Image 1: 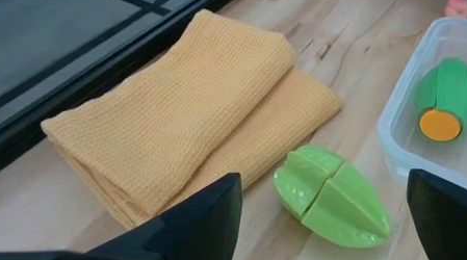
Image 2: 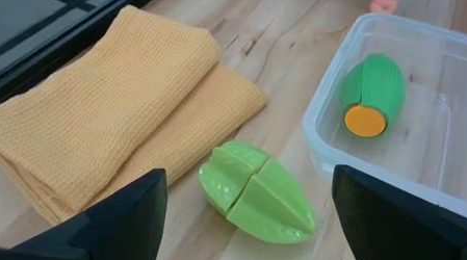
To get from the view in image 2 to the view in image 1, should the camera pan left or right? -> left
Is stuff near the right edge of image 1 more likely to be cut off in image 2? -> no
